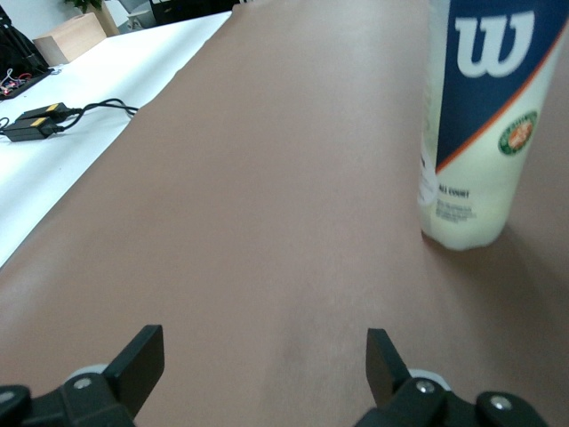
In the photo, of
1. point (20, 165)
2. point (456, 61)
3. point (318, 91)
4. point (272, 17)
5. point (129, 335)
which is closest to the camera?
point (456, 61)

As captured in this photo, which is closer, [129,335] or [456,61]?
[456,61]

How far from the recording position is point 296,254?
1.129 feet

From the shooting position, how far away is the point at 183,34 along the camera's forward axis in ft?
3.62

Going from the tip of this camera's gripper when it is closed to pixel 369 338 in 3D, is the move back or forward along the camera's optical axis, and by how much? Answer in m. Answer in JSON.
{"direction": "back", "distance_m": 0.020}

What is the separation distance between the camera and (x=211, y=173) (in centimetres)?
48.4

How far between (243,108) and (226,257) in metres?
0.34

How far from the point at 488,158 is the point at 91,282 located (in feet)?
1.33

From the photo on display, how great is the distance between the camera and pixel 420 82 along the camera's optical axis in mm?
528

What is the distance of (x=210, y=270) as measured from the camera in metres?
0.36

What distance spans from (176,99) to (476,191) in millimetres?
633

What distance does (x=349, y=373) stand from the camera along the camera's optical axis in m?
0.25

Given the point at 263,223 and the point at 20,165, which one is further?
the point at 20,165

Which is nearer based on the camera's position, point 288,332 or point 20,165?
point 288,332

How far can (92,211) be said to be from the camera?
0.49m

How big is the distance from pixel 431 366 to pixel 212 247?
0.787 ft

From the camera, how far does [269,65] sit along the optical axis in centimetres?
72.3

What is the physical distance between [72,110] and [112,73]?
0.833 ft

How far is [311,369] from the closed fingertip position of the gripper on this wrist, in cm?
11.4

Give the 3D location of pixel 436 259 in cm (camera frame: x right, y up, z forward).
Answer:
(13.2, -3.7, 30.3)

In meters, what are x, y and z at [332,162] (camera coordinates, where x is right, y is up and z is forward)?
(0.058, 0.070, 0.438)

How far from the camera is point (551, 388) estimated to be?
8.57 inches

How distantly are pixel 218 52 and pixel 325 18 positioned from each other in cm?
28.6

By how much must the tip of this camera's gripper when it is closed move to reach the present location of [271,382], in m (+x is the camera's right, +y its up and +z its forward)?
(-0.002, -0.064, 0.097)

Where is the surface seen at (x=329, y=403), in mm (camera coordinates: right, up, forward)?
(30, -131, 241)

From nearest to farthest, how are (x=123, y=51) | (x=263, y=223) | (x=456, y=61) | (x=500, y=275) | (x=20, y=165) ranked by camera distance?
(x=456, y=61) → (x=500, y=275) → (x=263, y=223) → (x=20, y=165) → (x=123, y=51)

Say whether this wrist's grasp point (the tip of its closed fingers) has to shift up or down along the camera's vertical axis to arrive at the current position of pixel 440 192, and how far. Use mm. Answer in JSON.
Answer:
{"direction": "up", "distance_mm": 81}
